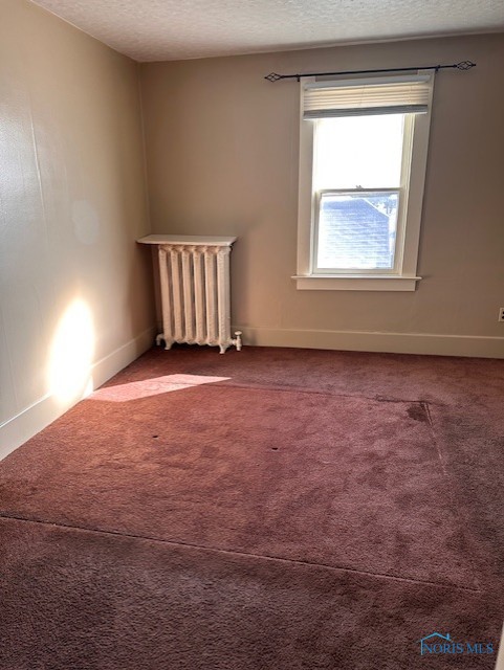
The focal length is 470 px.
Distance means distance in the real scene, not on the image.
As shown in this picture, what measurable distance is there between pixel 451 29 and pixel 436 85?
34 cm

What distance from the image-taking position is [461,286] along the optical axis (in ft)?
12.1

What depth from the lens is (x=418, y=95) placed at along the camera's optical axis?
3342 mm

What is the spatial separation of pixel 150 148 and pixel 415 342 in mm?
2728

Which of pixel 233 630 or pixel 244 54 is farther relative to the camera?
pixel 244 54

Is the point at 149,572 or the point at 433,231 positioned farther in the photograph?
the point at 433,231

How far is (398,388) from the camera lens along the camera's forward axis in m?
3.24

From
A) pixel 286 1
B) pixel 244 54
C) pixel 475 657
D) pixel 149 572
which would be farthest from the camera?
pixel 244 54

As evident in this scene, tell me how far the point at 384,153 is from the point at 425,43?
2.45ft

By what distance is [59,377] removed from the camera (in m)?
2.90

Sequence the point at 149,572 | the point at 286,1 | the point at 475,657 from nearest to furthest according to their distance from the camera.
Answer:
the point at 475,657 < the point at 149,572 < the point at 286,1

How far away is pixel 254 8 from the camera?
104 inches

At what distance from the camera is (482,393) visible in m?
3.17

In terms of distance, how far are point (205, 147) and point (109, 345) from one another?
1767 mm

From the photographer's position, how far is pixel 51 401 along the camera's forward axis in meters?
2.82

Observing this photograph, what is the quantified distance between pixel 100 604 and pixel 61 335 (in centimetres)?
174

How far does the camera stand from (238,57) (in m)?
3.53

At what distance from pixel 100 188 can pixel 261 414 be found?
191 cm

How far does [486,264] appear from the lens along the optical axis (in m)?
3.61

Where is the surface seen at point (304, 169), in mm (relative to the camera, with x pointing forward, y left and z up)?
(3643, -409, 1296)

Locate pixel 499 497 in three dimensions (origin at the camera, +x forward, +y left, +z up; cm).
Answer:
(210, -111, -73)

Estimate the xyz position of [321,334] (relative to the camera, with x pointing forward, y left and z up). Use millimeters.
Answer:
(4027, -597, 5)
